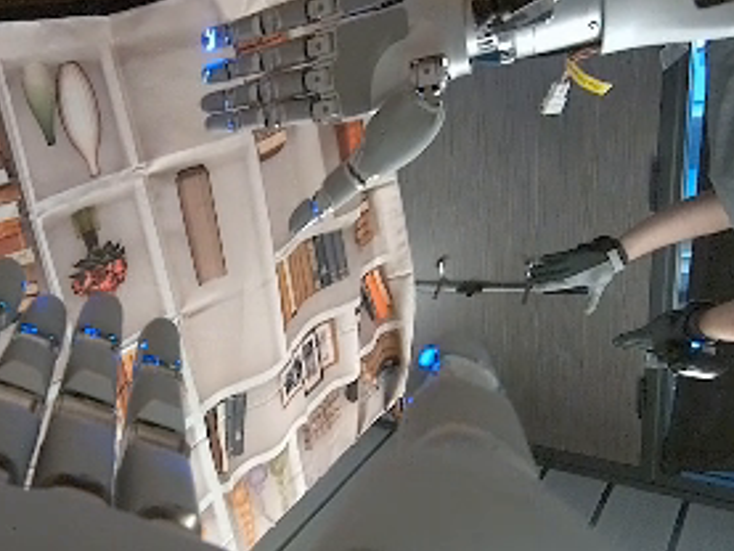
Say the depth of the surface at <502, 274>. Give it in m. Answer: 2.35
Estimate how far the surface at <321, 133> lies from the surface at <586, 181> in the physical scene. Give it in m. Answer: 1.29
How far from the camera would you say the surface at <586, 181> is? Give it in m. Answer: 2.15
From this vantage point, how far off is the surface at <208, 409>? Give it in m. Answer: 0.90
